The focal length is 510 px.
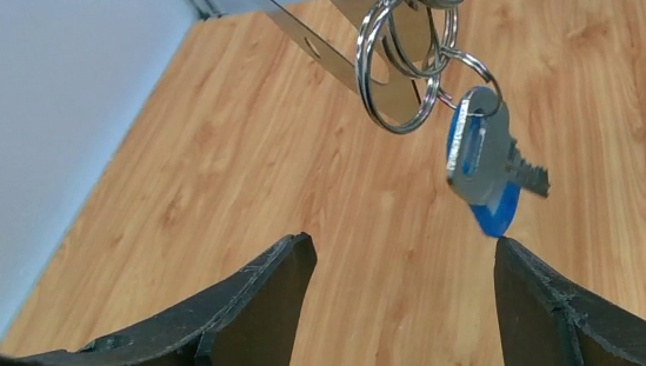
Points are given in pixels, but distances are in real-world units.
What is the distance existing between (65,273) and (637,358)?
0.645m

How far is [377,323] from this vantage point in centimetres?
40.2

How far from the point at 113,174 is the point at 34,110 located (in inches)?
4.41

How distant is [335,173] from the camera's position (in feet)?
1.706

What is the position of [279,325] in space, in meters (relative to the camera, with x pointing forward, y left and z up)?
(0.117, 0.009, -0.032)

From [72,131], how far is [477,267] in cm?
54.9

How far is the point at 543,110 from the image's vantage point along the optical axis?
1.479 feet

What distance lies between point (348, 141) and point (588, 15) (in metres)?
0.284

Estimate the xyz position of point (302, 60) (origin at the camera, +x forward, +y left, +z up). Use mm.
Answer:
(665, 23, 157)

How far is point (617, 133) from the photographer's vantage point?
0.401 meters

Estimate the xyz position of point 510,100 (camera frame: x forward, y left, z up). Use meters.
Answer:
(0.475, -0.182, 0.080)

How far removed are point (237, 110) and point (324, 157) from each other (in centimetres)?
17.3

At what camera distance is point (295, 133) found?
583mm

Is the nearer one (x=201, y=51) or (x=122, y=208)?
(x=122, y=208)

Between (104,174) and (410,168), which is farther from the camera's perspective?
(104,174)

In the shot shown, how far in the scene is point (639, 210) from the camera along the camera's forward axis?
356 millimetres

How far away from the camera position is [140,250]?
1.907 ft

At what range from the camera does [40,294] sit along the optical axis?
0.610 metres

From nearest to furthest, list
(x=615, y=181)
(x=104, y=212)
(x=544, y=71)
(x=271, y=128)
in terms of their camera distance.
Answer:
1. (x=615, y=181)
2. (x=544, y=71)
3. (x=271, y=128)
4. (x=104, y=212)

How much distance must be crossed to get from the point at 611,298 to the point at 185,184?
1.524 ft

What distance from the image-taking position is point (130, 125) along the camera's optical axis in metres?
0.754

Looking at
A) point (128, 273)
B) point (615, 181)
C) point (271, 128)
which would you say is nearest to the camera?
point (615, 181)

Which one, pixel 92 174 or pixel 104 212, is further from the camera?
pixel 92 174
